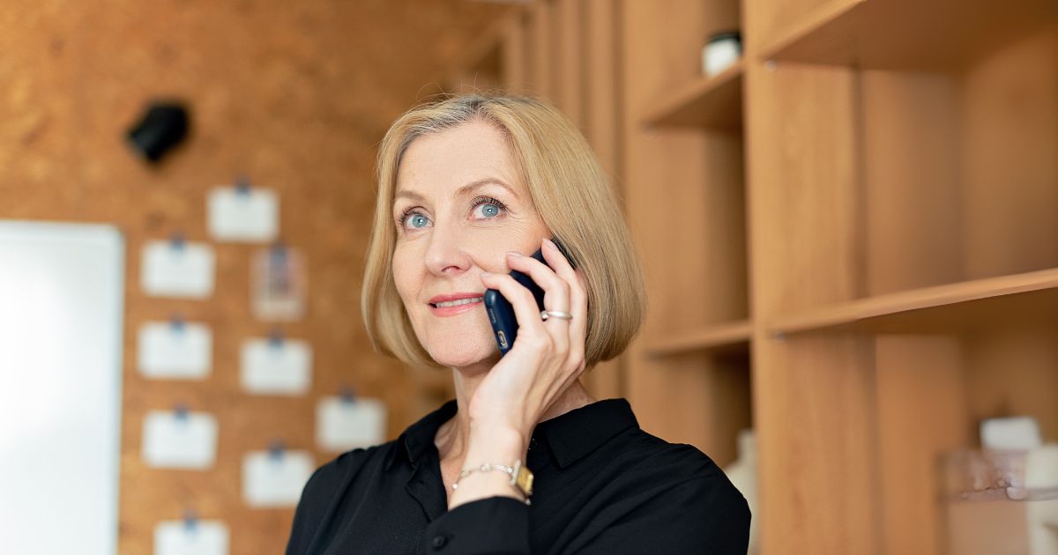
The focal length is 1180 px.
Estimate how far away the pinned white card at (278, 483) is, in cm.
383.0
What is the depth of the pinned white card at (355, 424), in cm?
393.0
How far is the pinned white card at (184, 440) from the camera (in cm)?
378.1
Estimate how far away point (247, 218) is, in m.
3.906
